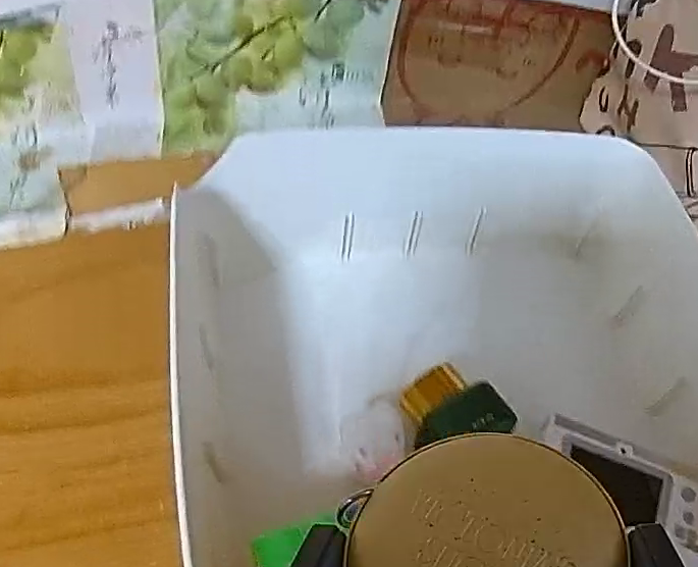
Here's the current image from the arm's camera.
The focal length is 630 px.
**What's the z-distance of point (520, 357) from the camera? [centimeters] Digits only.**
32.0

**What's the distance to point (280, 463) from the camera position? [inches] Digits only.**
10.8

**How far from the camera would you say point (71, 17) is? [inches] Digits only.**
13.5

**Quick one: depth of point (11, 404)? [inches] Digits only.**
11.2

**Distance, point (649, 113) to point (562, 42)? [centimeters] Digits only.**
9.5

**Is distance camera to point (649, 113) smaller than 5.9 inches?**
no

